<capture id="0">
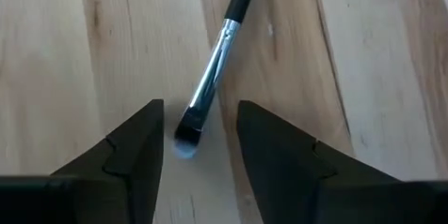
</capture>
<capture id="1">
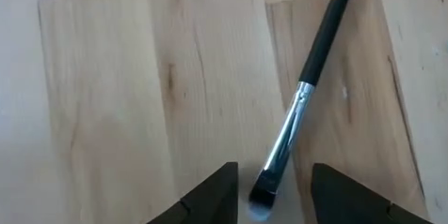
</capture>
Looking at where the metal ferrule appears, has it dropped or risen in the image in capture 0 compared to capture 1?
Risen

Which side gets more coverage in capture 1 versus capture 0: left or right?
Left

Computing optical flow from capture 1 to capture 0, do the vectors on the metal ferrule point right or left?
Left

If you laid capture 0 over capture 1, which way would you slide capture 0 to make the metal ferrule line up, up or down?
Down

